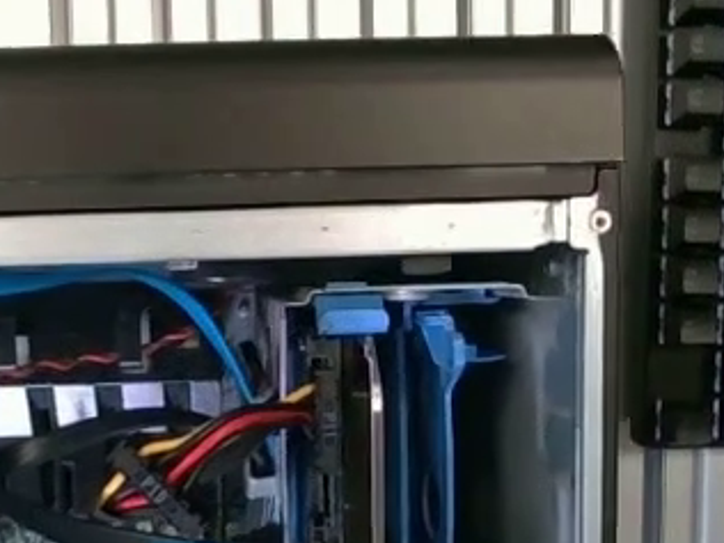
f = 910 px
Can you tell if the disk at pixel (351,484) is more than 40 cm away from the camera?
[A] Yes
[B] No
Answer: [B]
Tell me the distance from the camera to the surface at (534,411).
[A] 53.5 cm
[B] 25.3 cm
Answer: [B]
which one is more distant the surface at (686,234) or the surface at (74,386)
[A] the surface at (686,234)
[B] the surface at (74,386)
Answer: [A]
depth from camera for the surface at (477,179)
[A] 91.6 cm
[B] 55.8 cm
[C] 20.7 cm
[D] 34.0 cm
Answer: [C]
Tell me whether the surface at (333,10) is closer to the camera than the surface at (285,308).
[A] Yes
[B] No
Answer: [B]
Let me know the depth of the surface at (537,317).
[A] 24.5 cm
[B] 46.6 cm
Answer: [A]
